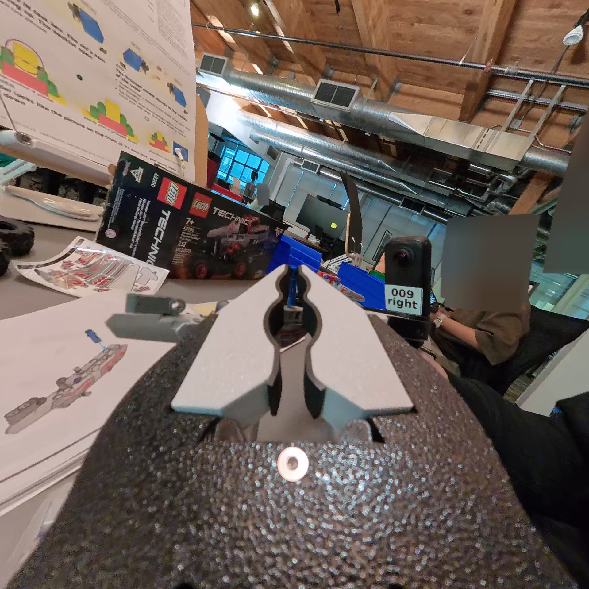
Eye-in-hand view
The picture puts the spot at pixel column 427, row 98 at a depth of 364cm.
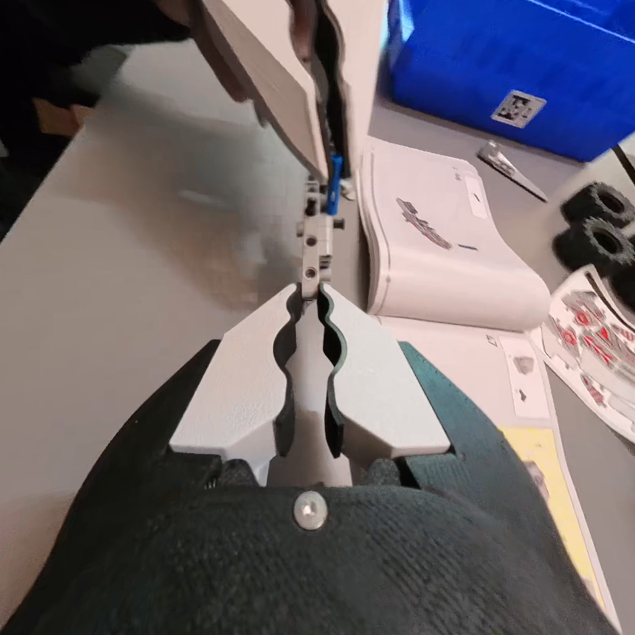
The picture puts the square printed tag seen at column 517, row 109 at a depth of 31cm.
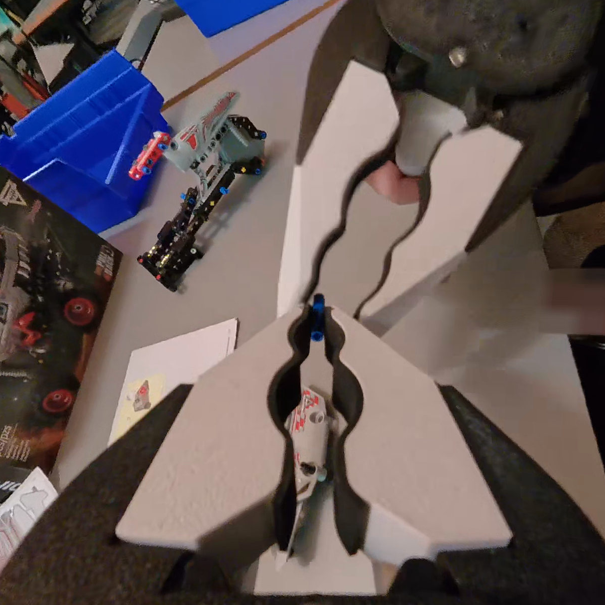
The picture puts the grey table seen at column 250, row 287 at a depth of 35cm.
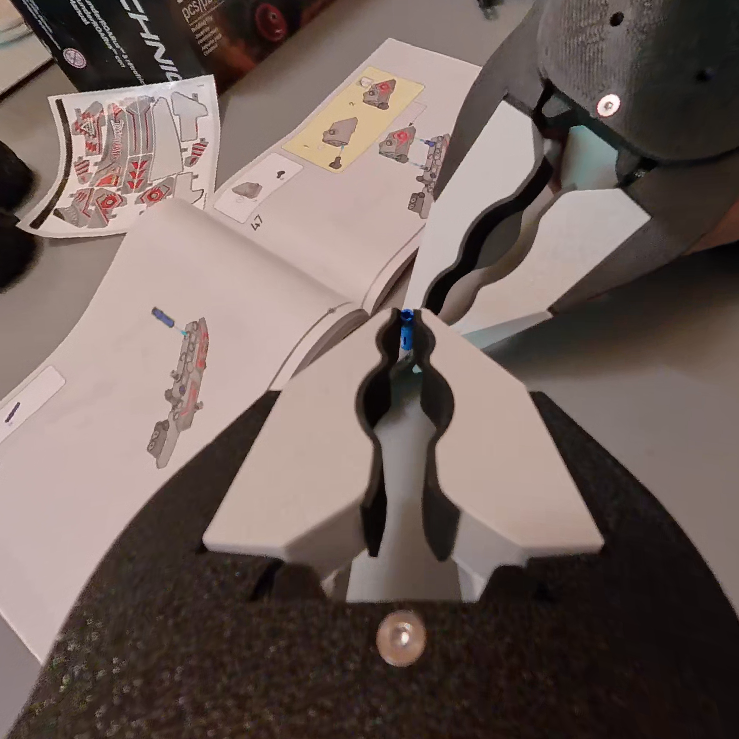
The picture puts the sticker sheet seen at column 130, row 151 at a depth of 29cm.
